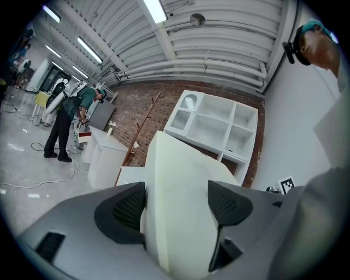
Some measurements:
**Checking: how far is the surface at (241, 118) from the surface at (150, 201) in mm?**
1377

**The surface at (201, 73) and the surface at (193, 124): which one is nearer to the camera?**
surface at (193, 124)

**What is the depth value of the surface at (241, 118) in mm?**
984

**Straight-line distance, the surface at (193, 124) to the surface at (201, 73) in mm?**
1125

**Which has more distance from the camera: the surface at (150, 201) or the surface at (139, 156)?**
surface at (139, 156)

